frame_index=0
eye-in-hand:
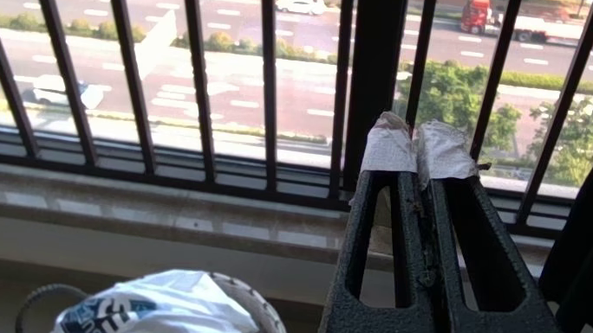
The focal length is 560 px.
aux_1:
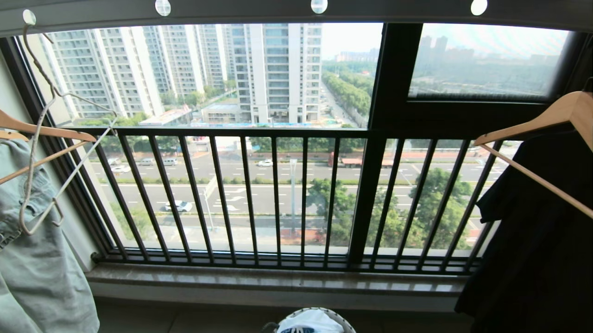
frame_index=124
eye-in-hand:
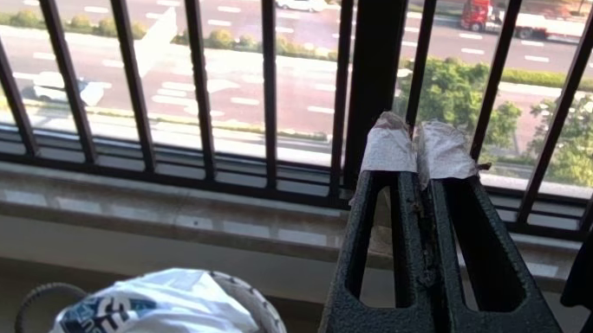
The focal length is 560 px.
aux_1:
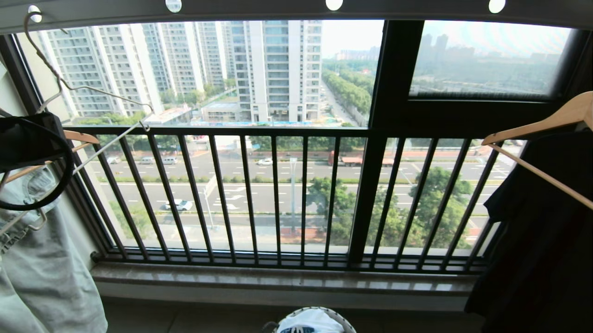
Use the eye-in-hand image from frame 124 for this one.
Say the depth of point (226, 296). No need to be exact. ~924 mm
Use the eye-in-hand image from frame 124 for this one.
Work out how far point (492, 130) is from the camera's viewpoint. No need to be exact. ~1019 mm
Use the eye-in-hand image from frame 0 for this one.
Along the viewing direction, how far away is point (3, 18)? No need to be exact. ~1077 mm
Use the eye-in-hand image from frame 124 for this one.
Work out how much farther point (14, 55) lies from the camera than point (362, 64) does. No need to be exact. ~156 mm
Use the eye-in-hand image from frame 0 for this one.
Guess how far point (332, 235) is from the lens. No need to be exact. ~1155 mm
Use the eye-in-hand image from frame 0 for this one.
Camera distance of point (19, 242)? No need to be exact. ~1333 mm
